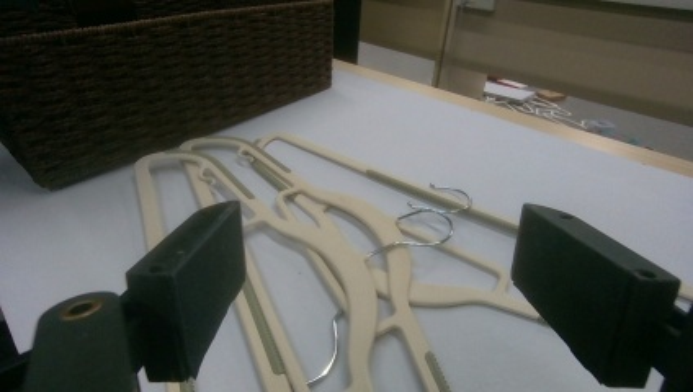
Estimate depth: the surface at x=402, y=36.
73.9 in
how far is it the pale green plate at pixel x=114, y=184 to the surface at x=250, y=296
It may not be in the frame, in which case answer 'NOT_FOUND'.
NOT_FOUND
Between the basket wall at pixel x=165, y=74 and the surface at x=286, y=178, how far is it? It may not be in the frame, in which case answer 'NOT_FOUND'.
6.2 in
